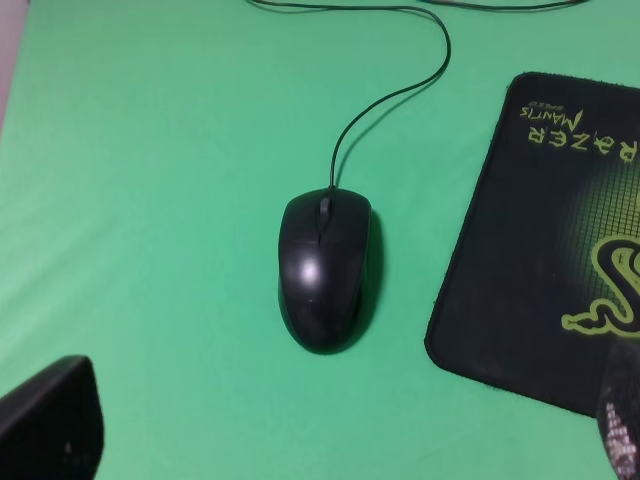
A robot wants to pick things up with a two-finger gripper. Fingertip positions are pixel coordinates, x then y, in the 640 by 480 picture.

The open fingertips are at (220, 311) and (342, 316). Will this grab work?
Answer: No

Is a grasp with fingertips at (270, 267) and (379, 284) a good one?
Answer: Yes

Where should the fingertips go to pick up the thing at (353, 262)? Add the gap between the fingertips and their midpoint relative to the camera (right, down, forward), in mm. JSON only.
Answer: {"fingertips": [[267, 267], [386, 270]], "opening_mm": 78, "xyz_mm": [0, 16, 390]}

